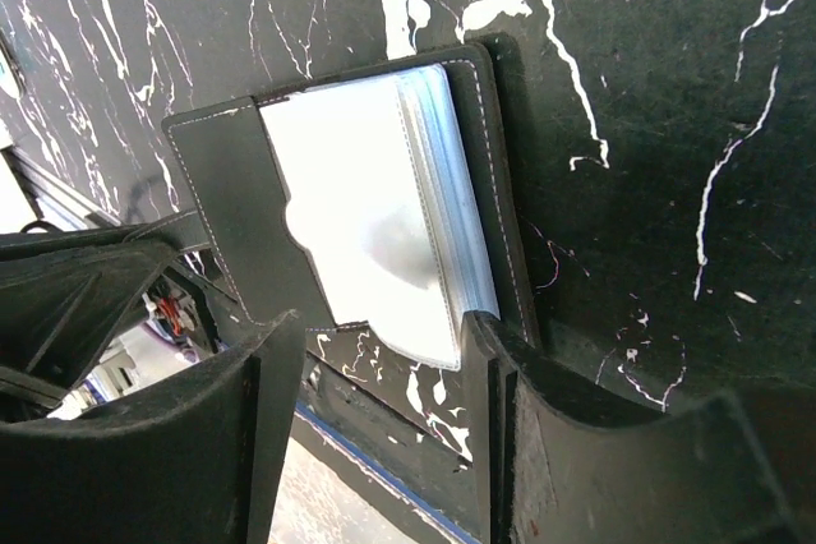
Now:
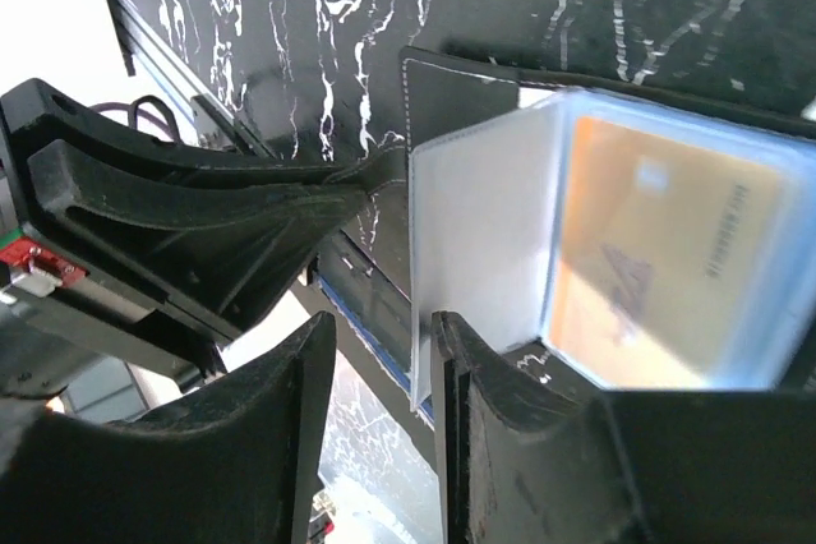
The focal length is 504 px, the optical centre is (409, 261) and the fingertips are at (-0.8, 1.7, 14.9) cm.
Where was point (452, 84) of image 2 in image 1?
[212, 129]
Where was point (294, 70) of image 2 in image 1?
[139, 160]
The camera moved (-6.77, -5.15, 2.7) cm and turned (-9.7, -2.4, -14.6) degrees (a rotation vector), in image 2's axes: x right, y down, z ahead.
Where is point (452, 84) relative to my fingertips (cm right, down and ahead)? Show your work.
In image 1: (212, 129)
Lens distortion: small
With the camera's turn undone = (212, 129) rotated by (9.7, 2.4, 14.6) degrees = (276, -10)
Shift in x = 276 - 452 = -176 px
Pixels from centre = 276 - 409 = -133 px
Depth = (focal length * move right - pixels from centre * move ahead) / shift = (504 * (-6.77) - (-133) * 2.7) / (-176) = (-3412.08 - (-359.1)) / (-176) = -3052.98 / (-176) = 17.3 cm
Right of the camera = (x - centre x) * depth / focal length = (452 - 409) * 17.3 / 504 = 1.5 cm
Down from the camera = (y - centre y) * depth / focal length = (84 - 261) * 17.3 / 504 = -6.1 cm
From the fingertips = (right, down, depth) - fingertips = (1.5, -6.1, 17.3) - (-0.8, 1.7, 14.9) = (2.3, -7.8, 2.4) cm
Between the fingers? no
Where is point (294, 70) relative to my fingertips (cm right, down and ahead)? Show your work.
In image 1: (139, 160)
Lens distortion: small
With the camera's turn undone = (139, 160) rotated by (9.7, 2.4, 14.6) degrees = (196, 5)
Shift in x = 196 - 294 = -98 px
Pixels from centre = 196 - 409 = -213 px
Depth = (focal length * move right - pixels from centre * move ahead) / shift = (504 * (-6.77) - (-213) * 2.7) / (-98) = (-3412.08 - (-575.1)) / (-98) = -2836.98 / (-98) = 28.9 cm
Right of the camera = (x - centre x) * depth / focal length = (294 - 409) * 28.9 / 504 = -6.6 cm
Down from the camera = (y - centre y) * depth / focal length = (70 - 261) * 28.9 / 504 = -11.0 cm
From the fingertips = (right, down, depth) - fingertips = (-6.6, -11.0, 28.9) - (-0.8, 1.7, 14.9) = (-5.8, -12.7, 14.0) cm
Between the fingers? no
